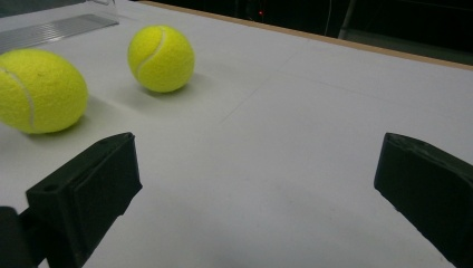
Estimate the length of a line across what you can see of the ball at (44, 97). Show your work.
Physical size ~ 6.3 cm
Endpoints: (44, 50), (44, 132)
Size in the image = 132 - 50 = 82 px
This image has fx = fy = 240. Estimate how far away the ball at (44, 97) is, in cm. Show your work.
Distance = focal length * physical size / size in the image = 240 * 6.3 / 82 = 18.4 cm
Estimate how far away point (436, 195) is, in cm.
6.9
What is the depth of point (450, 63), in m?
0.397
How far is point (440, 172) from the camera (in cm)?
6.8
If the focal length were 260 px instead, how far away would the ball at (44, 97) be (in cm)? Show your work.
Distance = focal length * physical size / size in the image = 260 * 6.3 / 82 = 20.0 cm
